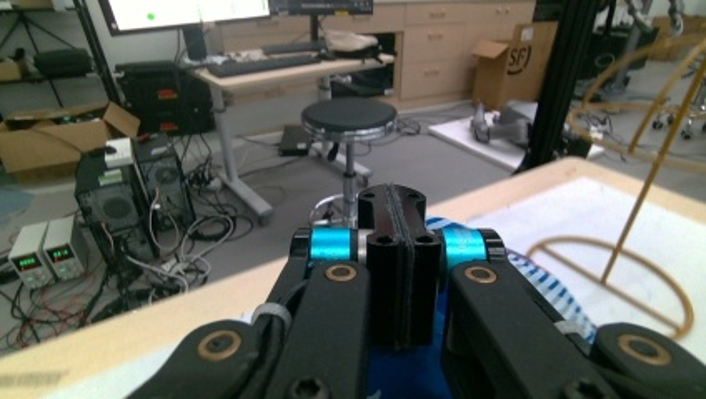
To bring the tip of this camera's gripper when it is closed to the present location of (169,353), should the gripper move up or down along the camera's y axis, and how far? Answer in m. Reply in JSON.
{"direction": "down", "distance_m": 0.137}

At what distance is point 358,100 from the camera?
1286 mm

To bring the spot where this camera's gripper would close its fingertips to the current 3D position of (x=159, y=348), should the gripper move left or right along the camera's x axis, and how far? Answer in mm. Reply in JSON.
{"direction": "left", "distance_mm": 194}

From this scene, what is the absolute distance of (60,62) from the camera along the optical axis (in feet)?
7.19

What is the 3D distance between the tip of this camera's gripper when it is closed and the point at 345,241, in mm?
27

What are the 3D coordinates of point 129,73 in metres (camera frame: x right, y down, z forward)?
(-1.432, -0.803, 2.292)

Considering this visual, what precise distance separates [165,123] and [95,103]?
0.42 m

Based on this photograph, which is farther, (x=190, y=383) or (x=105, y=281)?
(x=105, y=281)

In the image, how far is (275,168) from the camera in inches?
83.03

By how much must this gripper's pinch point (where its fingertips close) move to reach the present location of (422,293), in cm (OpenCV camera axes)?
(0.7, 1.5, -2.8)

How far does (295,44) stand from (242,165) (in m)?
0.77

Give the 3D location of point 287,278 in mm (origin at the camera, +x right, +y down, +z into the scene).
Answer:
(-14, 17, 79)

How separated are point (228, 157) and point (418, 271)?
1.78m

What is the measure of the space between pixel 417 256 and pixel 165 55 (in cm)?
299.7

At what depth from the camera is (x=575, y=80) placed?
1244 mm

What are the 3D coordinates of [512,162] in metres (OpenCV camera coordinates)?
(0.904, -0.213, 2.053)

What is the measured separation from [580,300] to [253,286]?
1.174ft

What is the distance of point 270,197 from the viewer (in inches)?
71.94

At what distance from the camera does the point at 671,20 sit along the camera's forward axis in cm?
299.2

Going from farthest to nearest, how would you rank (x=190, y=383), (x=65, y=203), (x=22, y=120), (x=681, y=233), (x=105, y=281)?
(x=22, y=120)
(x=65, y=203)
(x=105, y=281)
(x=681, y=233)
(x=190, y=383)

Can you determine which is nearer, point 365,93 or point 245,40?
point 245,40

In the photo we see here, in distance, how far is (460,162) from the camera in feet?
6.96

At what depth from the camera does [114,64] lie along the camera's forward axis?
8.061 ft

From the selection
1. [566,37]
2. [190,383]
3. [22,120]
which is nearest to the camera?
[190,383]

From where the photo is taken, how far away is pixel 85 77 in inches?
92.95

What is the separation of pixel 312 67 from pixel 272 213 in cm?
68.2

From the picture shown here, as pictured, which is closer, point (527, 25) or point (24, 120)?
point (24, 120)
